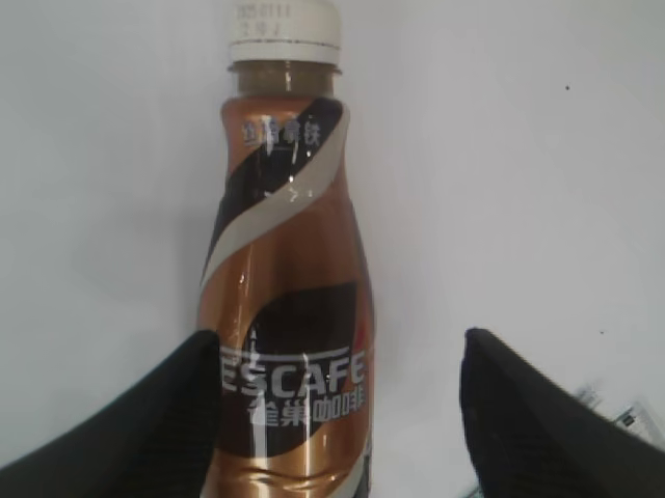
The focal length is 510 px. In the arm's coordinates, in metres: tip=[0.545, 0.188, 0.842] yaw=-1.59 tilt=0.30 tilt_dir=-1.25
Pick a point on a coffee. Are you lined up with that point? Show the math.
Coffee: pixel (286, 311)
Where the gripper would land: (318, 325)
Error right in the image: about -0.009 m
Error up in the image: about 0.004 m
Image right, in the arm's axes = (cos(yaw), sin(yaw)) = (cos(-1.59), sin(-1.59)) = (-0.019, -1.000)
Image up, in the arm's axes = (-sin(yaw), cos(yaw)) = (1.000, -0.019)
Move = error right * image right + error up * image up = -0.009 * (-0.019, -1.000) + 0.004 * (1.000, -0.019) = (0.004, 0.009) m
Target = tip + move = (0.545, 0.188) + (0.004, 0.009) = (0.549, 0.197) m
Length of the move = sqrt(0.004^2 + 0.009^2) = 0.010 m
Lined up (within 0.02 m)? 0.010 < 0.02, so yes
